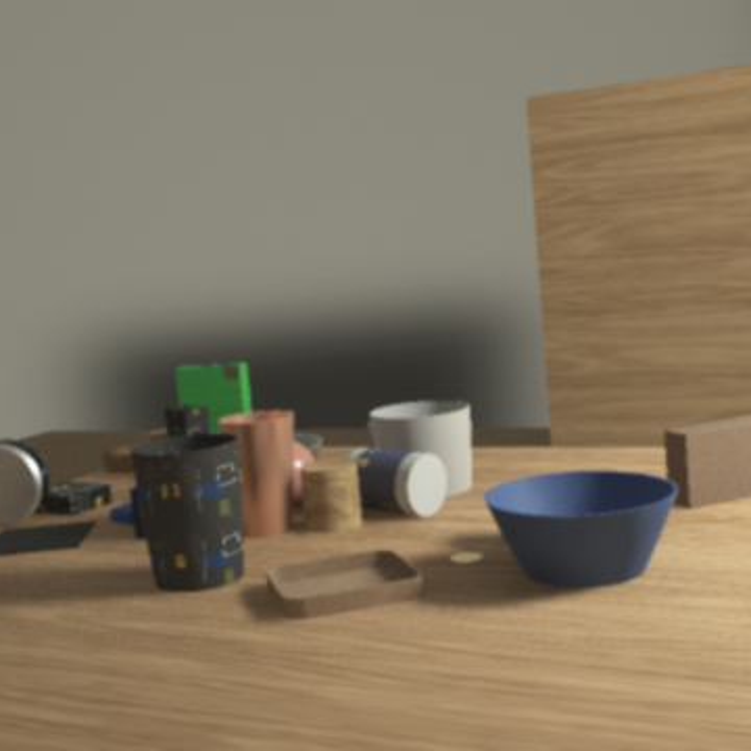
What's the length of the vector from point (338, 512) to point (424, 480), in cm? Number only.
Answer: 8.4
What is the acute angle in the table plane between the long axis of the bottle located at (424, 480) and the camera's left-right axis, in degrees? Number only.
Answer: 41
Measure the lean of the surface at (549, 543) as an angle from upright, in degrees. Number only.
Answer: 24
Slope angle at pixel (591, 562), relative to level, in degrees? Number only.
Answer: 65
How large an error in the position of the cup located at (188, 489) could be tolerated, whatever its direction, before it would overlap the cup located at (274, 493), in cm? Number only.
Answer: 6.4
